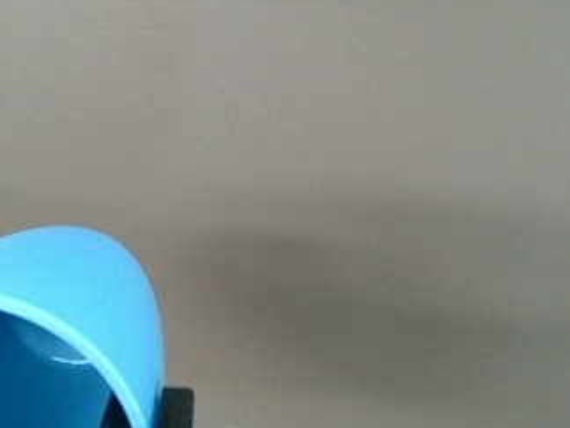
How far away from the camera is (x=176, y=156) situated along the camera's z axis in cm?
38.9

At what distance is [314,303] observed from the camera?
1.362 feet

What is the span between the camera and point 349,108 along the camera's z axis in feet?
1.283

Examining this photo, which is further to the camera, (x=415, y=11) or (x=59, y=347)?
(x=415, y=11)

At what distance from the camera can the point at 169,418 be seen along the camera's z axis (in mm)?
143

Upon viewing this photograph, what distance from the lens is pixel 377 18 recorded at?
38.2 cm

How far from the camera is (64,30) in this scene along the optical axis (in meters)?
0.368

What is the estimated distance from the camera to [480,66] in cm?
39.2

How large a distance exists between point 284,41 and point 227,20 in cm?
3.4

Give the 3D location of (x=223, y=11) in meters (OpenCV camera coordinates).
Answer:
(-0.034, -0.112, 0.374)

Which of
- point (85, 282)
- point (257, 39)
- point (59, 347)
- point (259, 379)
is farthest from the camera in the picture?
point (259, 379)

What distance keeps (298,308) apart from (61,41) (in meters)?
0.208

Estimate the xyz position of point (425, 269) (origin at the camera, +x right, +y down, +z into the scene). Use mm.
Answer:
(81, 32, 416)

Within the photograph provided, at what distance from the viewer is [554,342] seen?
43.3 cm

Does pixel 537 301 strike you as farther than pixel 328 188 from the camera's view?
Yes

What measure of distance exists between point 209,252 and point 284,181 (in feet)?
0.198

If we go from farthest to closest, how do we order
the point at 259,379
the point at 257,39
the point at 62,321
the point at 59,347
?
the point at 259,379
the point at 257,39
the point at 59,347
the point at 62,321

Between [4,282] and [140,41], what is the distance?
0.263 m

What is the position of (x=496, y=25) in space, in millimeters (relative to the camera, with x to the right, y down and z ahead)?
(115, -104, 388)

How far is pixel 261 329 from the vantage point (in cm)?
41.6

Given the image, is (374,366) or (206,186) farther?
(374,366)

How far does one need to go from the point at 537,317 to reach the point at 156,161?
243 millimetres

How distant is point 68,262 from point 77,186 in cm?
23.2
